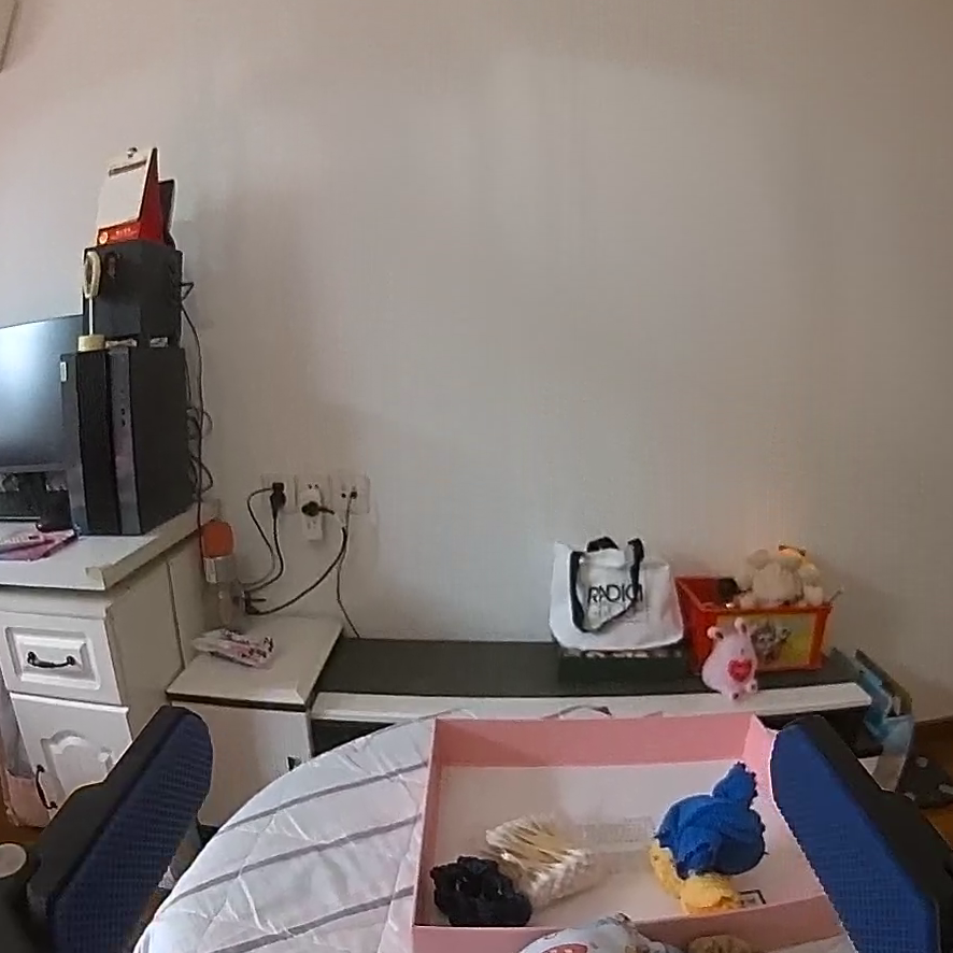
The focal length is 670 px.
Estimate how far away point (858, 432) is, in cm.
161.1
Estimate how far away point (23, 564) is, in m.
1.07
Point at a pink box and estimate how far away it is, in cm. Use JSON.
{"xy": [602, 776], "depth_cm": 57.8}
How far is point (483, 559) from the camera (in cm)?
164.8
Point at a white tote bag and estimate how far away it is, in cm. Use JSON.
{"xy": [614, 600], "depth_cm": 152.1}
